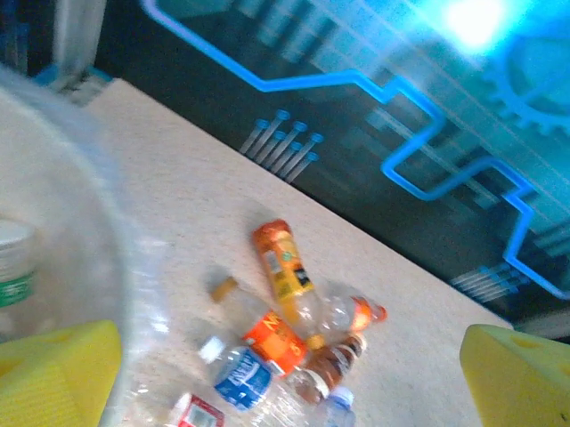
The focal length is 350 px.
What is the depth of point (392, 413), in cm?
57.0
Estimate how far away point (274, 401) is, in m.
0.474
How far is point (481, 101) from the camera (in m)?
0.521
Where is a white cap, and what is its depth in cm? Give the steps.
Pixel: (215, 346)
Edges: (202, 358), (221, 340)
Apparent size = √((221 - 202)² + (358 - 340)²) = 26 px
True size ≈ 3.0 cm
Distance = focal length × true size / apparent size = 350 × 3.0 / 26 = 40.4 cm
